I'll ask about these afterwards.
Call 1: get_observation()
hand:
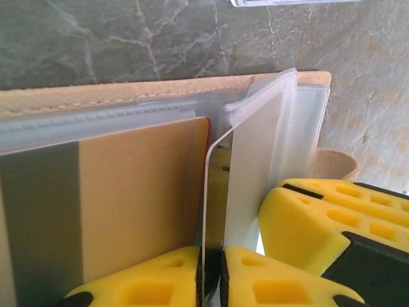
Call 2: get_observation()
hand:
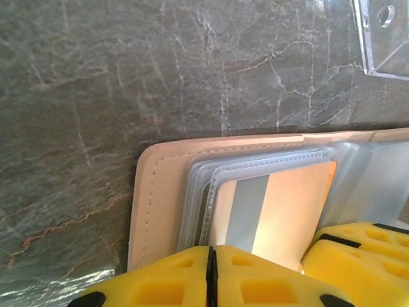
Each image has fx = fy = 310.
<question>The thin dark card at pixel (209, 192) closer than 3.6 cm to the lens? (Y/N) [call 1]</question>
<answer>N</answer>
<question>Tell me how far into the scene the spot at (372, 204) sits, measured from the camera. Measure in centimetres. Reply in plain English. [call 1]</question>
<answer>The spot at (372, 204) has a depth from the camera of 11.7 cm.</answer>
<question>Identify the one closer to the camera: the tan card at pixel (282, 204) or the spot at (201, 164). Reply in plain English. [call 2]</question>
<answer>Between the tan card at pixel (282, 204) and the spot at (201, 164), the lens is nearest to the spot at (201, 164).</answer>
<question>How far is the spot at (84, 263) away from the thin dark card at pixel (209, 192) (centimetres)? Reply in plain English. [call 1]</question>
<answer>Measured point to point, the spot at (84, 263) and the thin dark card at pixel (209, 192) are 3.4 cm apart.</answer>
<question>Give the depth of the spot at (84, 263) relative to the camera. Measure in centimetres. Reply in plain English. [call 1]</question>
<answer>The spot at (84, 263) lies at roughly 6.8 cm from the camera.</answer>
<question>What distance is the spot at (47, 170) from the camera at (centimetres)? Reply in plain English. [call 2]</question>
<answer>From where the picture was taken, the spot at (47, 170) is about 6.6 cm away.</answer>
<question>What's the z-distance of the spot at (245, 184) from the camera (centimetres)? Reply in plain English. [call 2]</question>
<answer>The z-distance from the camera to the spot at (245, 184) is 9.2 cm.</answer>
